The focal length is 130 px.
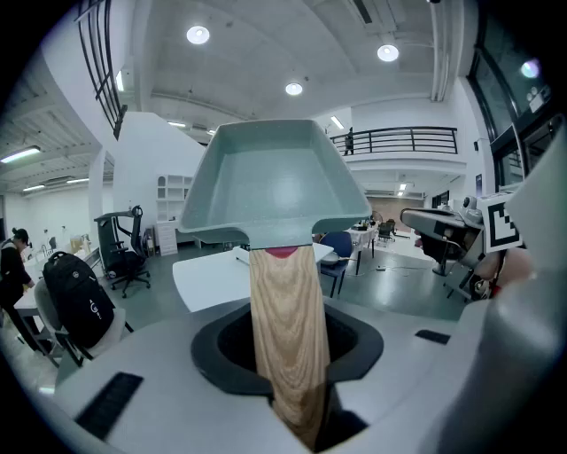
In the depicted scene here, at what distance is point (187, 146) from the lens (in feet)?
8.99

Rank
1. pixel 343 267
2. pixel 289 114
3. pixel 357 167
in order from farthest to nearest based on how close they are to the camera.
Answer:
pixel 289 114 > pixel 357 167 > pixel 343 267

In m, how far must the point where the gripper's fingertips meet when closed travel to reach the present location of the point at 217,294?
0.51

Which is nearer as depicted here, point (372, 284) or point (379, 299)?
point (379, 299)

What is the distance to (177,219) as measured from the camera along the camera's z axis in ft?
9.58

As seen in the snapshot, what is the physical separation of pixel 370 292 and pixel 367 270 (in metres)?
0.76

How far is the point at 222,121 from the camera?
563.4 centimetres

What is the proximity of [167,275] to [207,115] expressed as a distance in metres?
7.35

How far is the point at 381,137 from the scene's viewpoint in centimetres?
291.1

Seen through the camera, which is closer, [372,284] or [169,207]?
[372,284]

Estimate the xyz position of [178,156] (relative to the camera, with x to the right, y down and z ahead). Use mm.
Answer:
(-2662, -1840, 2634)

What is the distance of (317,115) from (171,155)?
201.15 inches

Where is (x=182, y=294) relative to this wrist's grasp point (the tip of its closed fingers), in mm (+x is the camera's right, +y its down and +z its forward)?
(-423, 219, 328)

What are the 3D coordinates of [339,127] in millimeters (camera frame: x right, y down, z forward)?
(2709, -4877, 5218)

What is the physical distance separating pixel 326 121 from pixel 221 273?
7075mm

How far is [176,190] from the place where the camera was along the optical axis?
276.7cm

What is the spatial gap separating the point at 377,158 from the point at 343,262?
307.9cm

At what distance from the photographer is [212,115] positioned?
497.2 centimetres

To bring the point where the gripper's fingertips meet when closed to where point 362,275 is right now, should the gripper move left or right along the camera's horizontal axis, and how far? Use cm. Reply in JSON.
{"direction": "right", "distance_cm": 144.1}

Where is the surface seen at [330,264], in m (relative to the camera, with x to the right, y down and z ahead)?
(0.559, 0.423, 1.489)

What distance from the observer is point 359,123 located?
3286 mm

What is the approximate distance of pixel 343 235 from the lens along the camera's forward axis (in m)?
1.68

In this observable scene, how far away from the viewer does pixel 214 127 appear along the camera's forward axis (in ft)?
19.46

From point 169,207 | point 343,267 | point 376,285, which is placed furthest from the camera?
point 169,207

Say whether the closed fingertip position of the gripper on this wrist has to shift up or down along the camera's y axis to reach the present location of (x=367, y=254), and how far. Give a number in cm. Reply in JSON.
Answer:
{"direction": "down", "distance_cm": 64.9}

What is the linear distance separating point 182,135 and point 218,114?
13.419ft

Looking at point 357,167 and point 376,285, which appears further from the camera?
point 357,167
